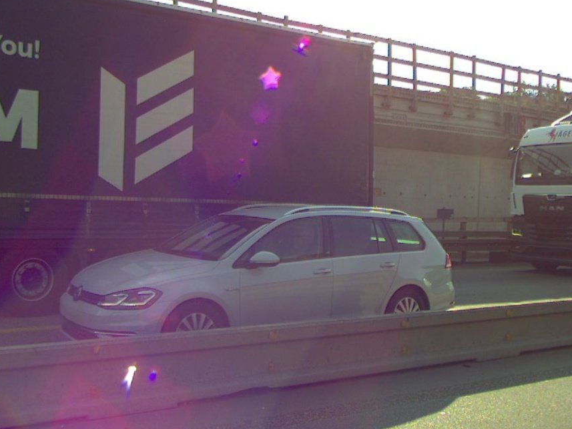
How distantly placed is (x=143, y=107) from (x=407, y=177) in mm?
14991

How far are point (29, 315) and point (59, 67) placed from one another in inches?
117

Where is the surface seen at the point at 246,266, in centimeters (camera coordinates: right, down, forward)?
(-38, 47, 618)

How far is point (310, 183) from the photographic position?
10.4 meters

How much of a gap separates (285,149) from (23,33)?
410cm

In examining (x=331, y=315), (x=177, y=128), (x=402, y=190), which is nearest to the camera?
(x=331, y=315)

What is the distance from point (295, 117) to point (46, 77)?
3.85 meters

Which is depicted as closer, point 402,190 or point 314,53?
point 314,53

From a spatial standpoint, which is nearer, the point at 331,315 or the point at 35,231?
the point at 331,315

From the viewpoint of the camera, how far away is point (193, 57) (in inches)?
357

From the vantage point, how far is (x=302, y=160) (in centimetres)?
1022

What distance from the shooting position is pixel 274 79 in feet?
32.5

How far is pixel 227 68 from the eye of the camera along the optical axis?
939 centimetres

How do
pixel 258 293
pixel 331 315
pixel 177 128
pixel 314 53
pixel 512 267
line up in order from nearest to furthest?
pixel 258 293
pixel 331 315
pixel 177 128
pixel 314 53
pixel 512 267

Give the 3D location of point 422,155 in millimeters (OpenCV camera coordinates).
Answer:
(4548, -1926, 22766)

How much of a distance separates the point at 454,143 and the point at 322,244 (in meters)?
17.1

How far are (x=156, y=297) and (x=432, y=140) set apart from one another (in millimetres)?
18039

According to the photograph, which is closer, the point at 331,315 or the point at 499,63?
the point at 331,315

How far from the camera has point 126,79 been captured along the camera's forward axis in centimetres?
847

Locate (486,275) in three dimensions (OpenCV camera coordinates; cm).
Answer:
(416, 123, 1431)

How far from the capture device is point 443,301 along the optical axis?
308 inches

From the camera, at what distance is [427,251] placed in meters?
7.64

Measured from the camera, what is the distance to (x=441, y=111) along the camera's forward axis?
21.8 metres
